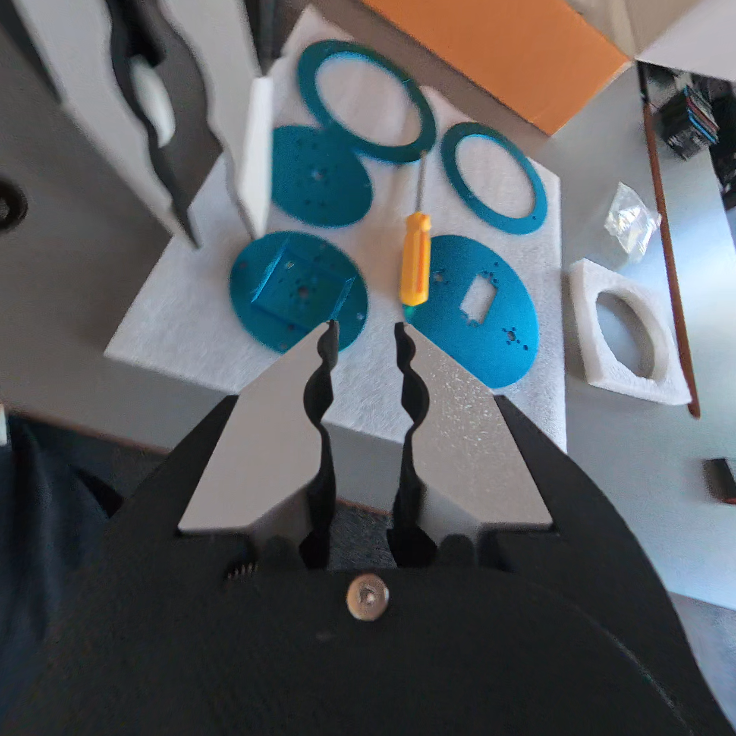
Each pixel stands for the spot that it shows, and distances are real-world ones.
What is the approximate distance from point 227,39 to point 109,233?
0.107 metres

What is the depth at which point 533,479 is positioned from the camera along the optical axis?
0.072 m

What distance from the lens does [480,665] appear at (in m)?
0.045

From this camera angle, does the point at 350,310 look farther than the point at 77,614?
Yes

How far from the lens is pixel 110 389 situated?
0.514 feet

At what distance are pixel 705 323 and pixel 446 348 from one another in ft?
1.225

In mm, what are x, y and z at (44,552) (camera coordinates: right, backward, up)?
(-218, -245, -124)

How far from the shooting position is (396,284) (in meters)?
0.231

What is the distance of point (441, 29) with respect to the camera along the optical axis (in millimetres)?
312

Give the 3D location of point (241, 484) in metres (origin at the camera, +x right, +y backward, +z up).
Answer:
(-0.025, -0.072, -0.023)

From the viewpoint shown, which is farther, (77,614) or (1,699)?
(1,699)

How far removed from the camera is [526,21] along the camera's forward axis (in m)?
0.291

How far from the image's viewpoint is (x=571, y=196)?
35.6 cm

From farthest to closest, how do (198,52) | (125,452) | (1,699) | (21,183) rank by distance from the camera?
(125,452), (1,699), (21,183), (198,52)

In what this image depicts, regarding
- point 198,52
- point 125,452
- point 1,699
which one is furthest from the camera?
point 125,452

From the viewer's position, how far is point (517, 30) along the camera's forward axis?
0.298 meters

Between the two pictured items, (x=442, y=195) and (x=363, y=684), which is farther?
(x=442, y=195)

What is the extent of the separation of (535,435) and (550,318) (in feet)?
0.771

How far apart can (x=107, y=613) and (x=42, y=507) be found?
0.960 feet

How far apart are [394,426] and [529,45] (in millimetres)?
371

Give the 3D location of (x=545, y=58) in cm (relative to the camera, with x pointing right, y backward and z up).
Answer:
(16.8, -31.1, 29.1)

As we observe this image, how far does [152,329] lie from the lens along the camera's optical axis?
168 millimetres

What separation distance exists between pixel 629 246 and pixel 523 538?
422mm
